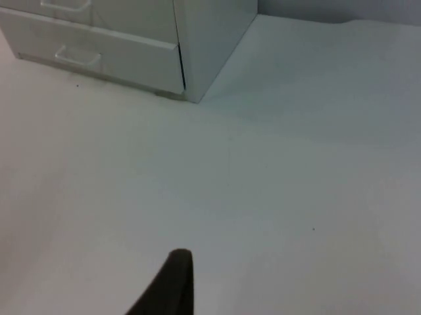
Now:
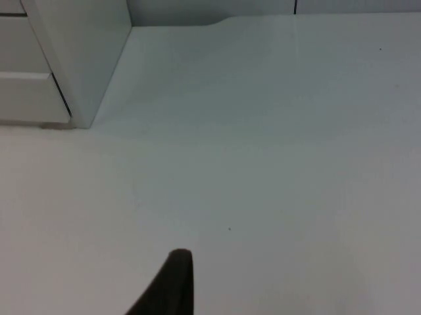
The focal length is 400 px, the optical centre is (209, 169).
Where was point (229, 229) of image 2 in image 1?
[314, 227]
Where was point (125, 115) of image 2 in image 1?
[233, 97]
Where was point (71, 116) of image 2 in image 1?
[185, 88]
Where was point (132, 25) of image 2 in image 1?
[258, 12]
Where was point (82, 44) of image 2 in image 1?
[210, 23]
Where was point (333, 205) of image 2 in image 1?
out of view
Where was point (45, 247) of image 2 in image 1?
[140, 201]
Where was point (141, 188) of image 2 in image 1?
[234, 168]
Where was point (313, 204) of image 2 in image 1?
[409, 224]
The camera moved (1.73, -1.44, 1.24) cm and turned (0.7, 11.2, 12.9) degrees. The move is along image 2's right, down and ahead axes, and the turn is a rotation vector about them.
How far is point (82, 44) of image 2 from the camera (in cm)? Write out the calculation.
Match in image 1: (210, 23)
Lens distortion: small
Corrected for the turn = (210, 23) rotated by (-0.7, -11.2, -12.9) degrees = (98, 37)
Disparity in x = 98 - 82 = 16 px
Pixels from centre = 98 - 209 = -111 px
Depth = (focal length * move right - pixels from centre * move ahead) / disparity = (400 * 1.73 - (-111) * 1.24) / 16 = (692 - (-137.64)) / 16 = 829.64 / 16 = 51.9 cm
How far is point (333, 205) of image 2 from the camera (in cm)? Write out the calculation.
Match in image 1: out of view, so can't triangulate
Depth by eye: about 45.5 cm
